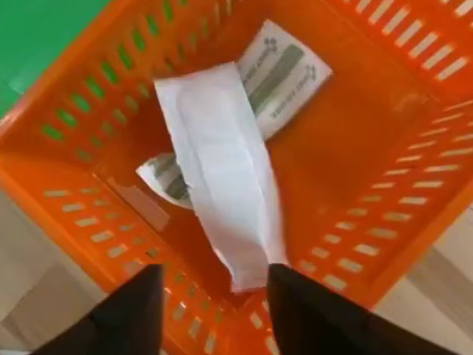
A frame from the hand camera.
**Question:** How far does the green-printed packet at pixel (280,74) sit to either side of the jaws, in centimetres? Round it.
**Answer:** Right: 3 cm.

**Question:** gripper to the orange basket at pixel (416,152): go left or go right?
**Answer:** Right.

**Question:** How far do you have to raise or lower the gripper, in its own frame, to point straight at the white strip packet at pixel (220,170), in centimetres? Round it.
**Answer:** Up: 2 cm.

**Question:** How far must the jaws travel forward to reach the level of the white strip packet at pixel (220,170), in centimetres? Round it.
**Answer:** 4 cm.

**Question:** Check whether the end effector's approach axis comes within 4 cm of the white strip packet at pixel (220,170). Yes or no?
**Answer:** Yes.

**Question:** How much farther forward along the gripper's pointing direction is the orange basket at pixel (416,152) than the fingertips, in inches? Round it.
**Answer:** 2 in.

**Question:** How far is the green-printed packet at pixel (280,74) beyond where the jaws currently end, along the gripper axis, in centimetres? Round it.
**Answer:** 7 cm.

